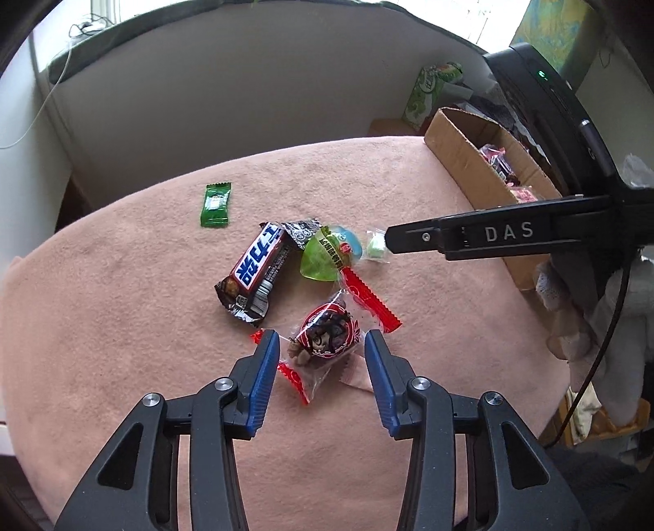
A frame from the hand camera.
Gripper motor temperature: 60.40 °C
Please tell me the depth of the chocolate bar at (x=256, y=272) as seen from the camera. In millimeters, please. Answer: 166mm.
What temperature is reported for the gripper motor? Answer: 60.40 °C
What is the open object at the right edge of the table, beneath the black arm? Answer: It is a brown cardboard box.
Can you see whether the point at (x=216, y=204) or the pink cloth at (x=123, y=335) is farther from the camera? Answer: The point at (x=216, y=204).
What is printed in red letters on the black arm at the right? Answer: The letters are white, reading "DAS".
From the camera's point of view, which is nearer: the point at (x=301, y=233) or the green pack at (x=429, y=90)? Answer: The point at (x=301, y=233).
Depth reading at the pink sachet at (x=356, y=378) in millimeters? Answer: 161mm.
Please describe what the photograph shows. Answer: A black gripper with blue-tipped jaws is positioned over a pink-covered surface holding several wrapped sweets and snacks, with an open box and other items around it.
